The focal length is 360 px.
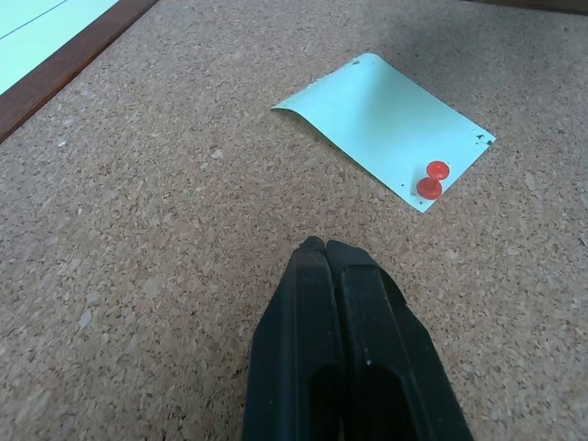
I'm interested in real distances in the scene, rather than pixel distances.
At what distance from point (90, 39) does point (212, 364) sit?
0.553 ft

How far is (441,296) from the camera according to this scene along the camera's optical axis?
0.329 ft

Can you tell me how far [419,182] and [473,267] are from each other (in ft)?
0.108

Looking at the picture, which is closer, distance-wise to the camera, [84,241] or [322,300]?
[322,300]

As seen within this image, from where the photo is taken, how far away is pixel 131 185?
12.1 cm

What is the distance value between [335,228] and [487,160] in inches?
2.61

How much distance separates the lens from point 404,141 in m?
0.136

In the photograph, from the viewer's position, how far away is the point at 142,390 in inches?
3.37

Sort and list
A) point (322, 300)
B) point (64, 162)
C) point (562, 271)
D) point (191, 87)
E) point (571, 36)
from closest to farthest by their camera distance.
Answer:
point (322, 300) → point (562, 271) → point (64, 162) → point (191, 87) → point (571, 36)

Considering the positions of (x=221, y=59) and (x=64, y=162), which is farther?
(x=221, y=59)

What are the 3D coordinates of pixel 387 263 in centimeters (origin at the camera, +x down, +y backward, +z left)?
(1.1, -10.6, -2.7)

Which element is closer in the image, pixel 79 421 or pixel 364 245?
pixel 79 421

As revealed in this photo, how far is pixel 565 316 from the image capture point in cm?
9.8

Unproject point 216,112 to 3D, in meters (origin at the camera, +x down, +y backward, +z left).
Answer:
(-0.045, -0.144, 0.031)

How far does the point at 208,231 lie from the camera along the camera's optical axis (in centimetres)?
11.1

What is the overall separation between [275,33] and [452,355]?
0.544ft

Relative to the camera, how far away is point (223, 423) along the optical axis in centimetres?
8.2

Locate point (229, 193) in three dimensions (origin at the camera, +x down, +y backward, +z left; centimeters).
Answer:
(-1.0, -12.0, 2.1)

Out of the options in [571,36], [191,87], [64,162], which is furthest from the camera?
[571,36]

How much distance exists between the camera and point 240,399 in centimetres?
8.5

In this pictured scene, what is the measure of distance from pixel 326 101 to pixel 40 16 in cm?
16.5

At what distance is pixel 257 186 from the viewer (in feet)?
0.400

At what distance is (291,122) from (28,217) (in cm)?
9.5
